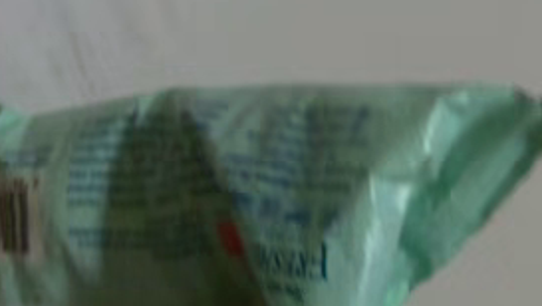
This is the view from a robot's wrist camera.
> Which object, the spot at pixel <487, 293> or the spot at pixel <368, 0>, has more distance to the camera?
The spot at pixel <487, 293>.
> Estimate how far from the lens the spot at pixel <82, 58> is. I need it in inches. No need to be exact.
9 in.
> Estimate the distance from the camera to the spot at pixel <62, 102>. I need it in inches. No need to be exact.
9 in.
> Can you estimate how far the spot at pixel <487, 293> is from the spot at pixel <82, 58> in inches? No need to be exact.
7 in.
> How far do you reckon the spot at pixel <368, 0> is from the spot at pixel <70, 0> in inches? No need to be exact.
4 in.
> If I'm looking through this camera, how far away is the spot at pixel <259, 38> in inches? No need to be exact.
9 in.
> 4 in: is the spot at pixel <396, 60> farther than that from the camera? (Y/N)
Y.
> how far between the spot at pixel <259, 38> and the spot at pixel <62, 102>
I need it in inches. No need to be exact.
3 in.
